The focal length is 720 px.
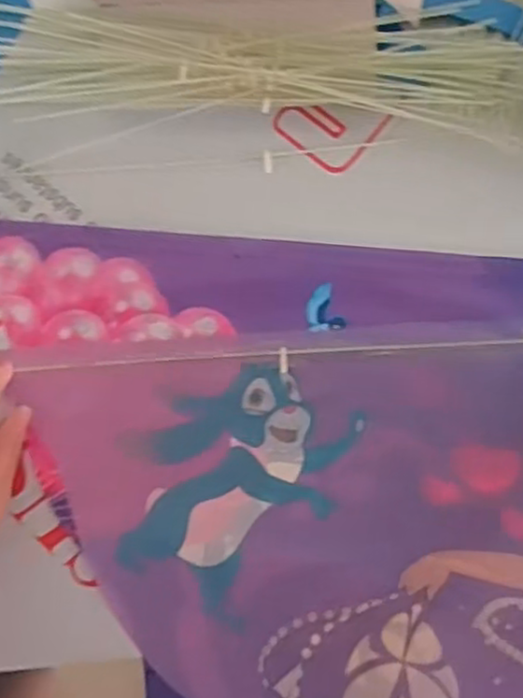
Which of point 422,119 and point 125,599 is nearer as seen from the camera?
point 125,599

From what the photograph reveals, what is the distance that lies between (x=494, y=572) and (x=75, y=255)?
13.61 inches

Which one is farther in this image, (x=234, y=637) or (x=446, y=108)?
(x=446, y=108)

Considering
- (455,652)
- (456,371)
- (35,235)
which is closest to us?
(455,652)

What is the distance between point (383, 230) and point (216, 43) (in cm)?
17.8

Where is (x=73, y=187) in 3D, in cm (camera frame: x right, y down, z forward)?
(-13.4, -11.6, 51.9)

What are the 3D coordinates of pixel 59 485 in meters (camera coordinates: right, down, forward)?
(-0.129, 0.087, 0.473)

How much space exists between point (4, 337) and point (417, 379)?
28.2 centimetres

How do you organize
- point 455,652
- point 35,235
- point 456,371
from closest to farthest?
point 455,652, point 456,371, point 35,235

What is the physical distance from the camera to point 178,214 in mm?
519

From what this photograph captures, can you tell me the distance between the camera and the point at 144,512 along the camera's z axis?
461 millimetres

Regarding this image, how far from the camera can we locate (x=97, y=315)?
0.496 metres

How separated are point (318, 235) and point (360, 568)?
0.227 metres

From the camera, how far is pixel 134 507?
462 millimetres

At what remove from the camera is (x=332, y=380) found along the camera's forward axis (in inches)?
18.66

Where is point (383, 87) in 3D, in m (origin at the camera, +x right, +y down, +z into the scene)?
(0.087, -0.187, 0.502)

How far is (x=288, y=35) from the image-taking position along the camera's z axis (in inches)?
20.04

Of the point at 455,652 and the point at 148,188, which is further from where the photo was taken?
the point at 148,188

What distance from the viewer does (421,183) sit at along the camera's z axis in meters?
0.505

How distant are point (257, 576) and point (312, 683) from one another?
0.226 ft

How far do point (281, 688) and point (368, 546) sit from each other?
97 mm

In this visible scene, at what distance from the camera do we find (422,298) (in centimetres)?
48.4

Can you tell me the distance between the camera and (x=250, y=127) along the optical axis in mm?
513
